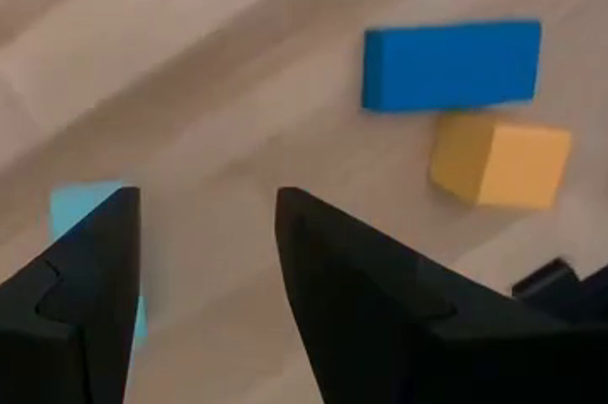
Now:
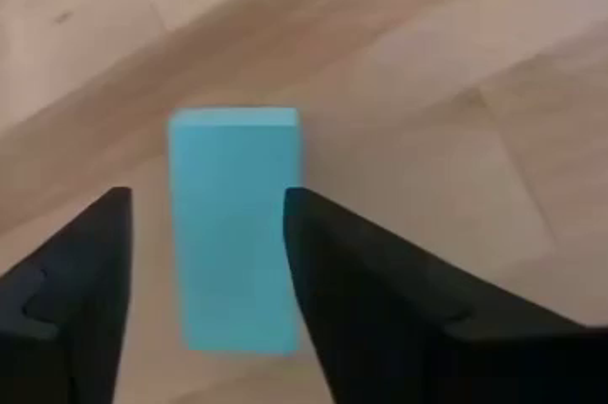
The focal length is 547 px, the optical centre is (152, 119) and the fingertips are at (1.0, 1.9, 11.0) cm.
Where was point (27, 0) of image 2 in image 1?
out of view
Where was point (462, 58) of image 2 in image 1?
[232, 139]
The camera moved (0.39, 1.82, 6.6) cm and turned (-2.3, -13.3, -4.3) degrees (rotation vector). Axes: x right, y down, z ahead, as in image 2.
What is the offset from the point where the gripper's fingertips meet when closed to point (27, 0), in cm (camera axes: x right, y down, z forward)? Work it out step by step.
In image 1: out of view, so can't triangulate
Depth ≈ 13.6 cm
Right of the camera = (x − centre x) × depth ÷ focal length = (27 − 152) × 13.6 ÷ 547 = -3.1 cm
Down from the camera = (y − centre y) × depth ÷ focal length = (0 − 119) × 13.6 ÷ 547 = -3.0 cm
From the fingertips = (right, down, depth) − fingertips = (-3.1, -3.0, 13.6) − (1.0, 1.9, 11.0) = (-4.1, -4.9, 2.6) cm
Would closing now pinch that exact spot? no
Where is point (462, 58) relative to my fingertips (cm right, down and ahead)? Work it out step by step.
In image 1: (232, 139)
Lens distortion: small
With the camera's turn undone = (232, 139) rotated by (2.3, 13.3, 4.3) degrees = (368, 129)
Shift in x = 368 − 462 = -94 px
Pixels from centre = 368 − 152 = 216 px
Depth = (focal length × move right − pixels from centre × move ahead) ÷ shift = (547 × 0.39 − 216 × 6.6) ÷ (-94) = (213.33 − 1425.6) ÷ (-94) = -1212.27 ÷ (-94) = 12.9 cm
Right of the camera = (x − centre x) × depth ÷ focal length = (462 − 152) × 12.9 ÷ 547 = 7.3 cm
Down from the camera = (y − centre y) × depth ÷ focal length = (58 − 119) × 12.9 ÷ 547 = -1.4 cm
From the fingertips = (right, down, depth) − fingertips = (7.3, -1.4, 12.9) − (1.0, 1.9, 11.0) = (6.3, -3.3, 1.9) cm
Would closing now pinch that exact spot? no
